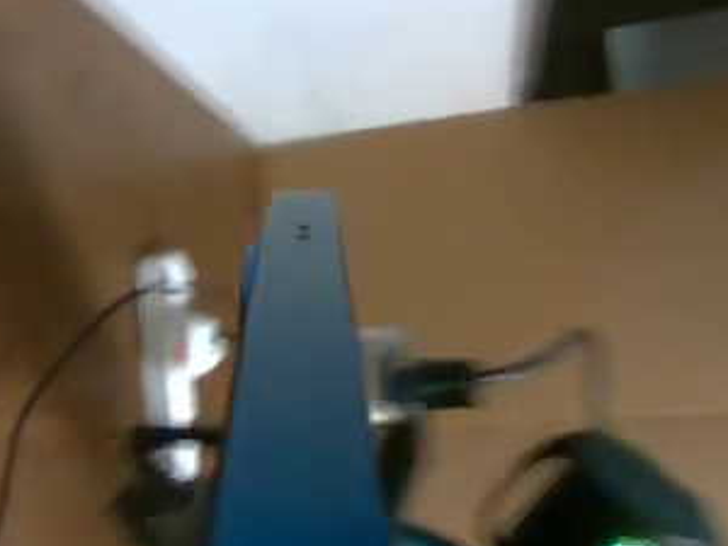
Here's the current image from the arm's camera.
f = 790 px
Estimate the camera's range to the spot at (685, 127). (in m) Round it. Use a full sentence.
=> Measured from the camera, the spot at (685, 127) is 1.01 m away.
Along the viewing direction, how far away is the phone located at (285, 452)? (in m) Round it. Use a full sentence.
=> The camera sees the phone located at (285, 452) at a depth of 0.08 m.
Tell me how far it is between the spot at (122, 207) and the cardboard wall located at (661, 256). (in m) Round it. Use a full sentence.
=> The 3D distance between the spot at (122, 207) and the cardboard wall located at (661, 256) comes to 0.66 m.
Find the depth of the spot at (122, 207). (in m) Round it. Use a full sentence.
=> The range from the camera to the spot at (122, 207) is 0.67 m.
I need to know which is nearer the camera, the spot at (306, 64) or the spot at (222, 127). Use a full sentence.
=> Of the spot at (306, 64) and the spot at (222, 127), the shallower in depth is the spot at (306, 64).
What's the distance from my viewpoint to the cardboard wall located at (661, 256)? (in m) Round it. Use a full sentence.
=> The z-distance from the camera to the cardboard wall located at (661, 256) is 1.00 m.
